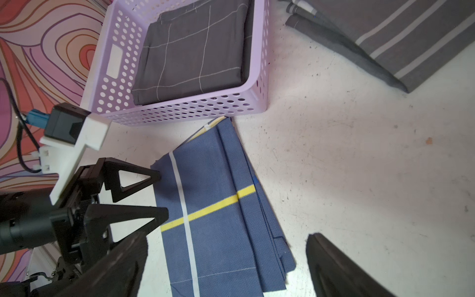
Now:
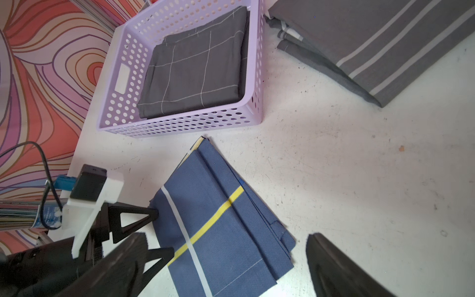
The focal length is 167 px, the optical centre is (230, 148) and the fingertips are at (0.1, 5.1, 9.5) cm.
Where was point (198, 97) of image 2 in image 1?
[196, 81]
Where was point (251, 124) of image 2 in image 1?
[255, 112]
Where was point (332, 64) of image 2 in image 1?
[350, 43]
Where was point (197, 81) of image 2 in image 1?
[195, 63]
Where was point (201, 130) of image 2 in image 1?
[200, 118]
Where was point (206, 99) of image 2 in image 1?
[205, 83]
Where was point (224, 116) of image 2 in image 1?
[225, 102]
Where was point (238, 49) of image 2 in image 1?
[241, 26]
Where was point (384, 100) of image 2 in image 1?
[412, 84]
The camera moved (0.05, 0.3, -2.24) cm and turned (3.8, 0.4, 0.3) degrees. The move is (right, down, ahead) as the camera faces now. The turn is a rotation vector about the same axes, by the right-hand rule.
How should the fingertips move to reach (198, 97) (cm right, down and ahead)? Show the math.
Match in image 1: (196, 81)
Lens distortion: small
Without the rotation = (196, 81) rotated by (-3.8, -0.4, -0.3) degrees = (195, 94)
Disparity in x = 195 - 198 = -3 px, too small to triangulate
Estimated depth ≈ 28.1 cm
Right of the camera ≈ -5.4 cm
Down from the camera ≈ -8.1 cm
Offset = (right, down, depth) - fingertips = (-5.4, -8.1, 28.1) - (0.1, 5.1, 9.5) = (-5.5, -13.2, 18.6) cm
Is that point where the fingertips would close? no
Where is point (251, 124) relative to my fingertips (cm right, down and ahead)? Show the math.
Match in image 1: (255, 112)
Lens distortion: small
Without the rotation = (255, 112) rotated by (-3.8, -0.4, -0.3) degrees = (253, 123)
Disparity in x = 253 - 251 = 2 px, too small to triangulate
Estimated depth ≈ 25.8 cm
Right of the camera ≈ 3.2 cm
Down from the camera ≈ -3.4 cm
Offset = (right, down, depth) - fingertips = (3.2, -3.4, 25.8) - (0.1, 5.1, 9.5) = (3.1, -8.5, 16.3) cm
Is that point where the fingertips would close? no
